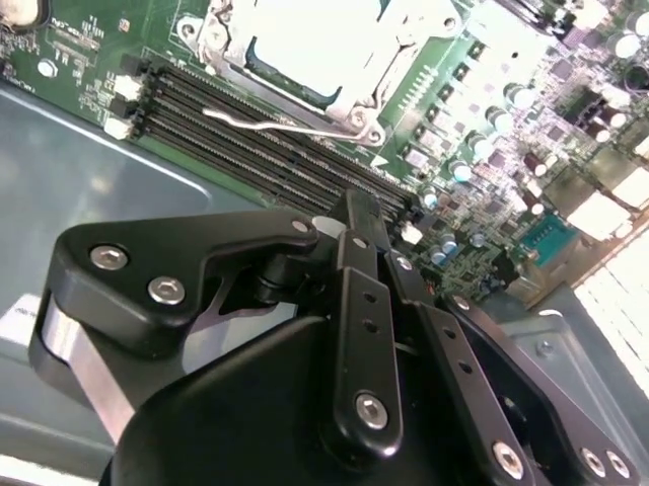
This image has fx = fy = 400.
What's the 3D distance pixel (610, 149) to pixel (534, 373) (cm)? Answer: My estimate is 13.9 centimeters.
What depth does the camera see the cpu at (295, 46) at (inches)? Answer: The cpu at (295, 46) sits about 6.5 inches away.
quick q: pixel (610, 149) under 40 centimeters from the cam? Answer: yes
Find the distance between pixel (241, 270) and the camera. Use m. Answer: 0.109 meters or so.
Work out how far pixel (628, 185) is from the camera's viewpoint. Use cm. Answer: Depth: 17.2 centimeters.
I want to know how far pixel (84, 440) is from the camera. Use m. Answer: That's 0.095 meters.
